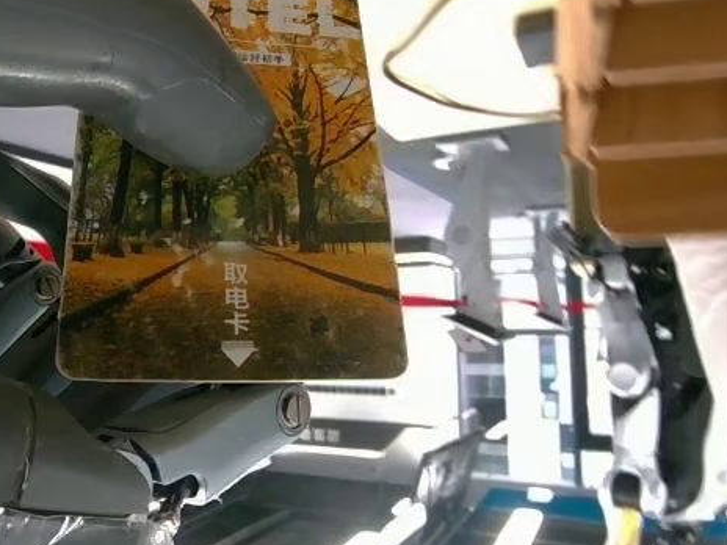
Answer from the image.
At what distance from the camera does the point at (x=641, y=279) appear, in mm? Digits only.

1945

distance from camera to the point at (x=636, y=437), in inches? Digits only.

74

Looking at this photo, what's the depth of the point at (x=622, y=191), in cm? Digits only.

22

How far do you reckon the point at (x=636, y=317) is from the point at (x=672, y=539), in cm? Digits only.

71

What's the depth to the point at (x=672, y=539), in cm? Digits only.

212

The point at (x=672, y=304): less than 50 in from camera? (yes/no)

no

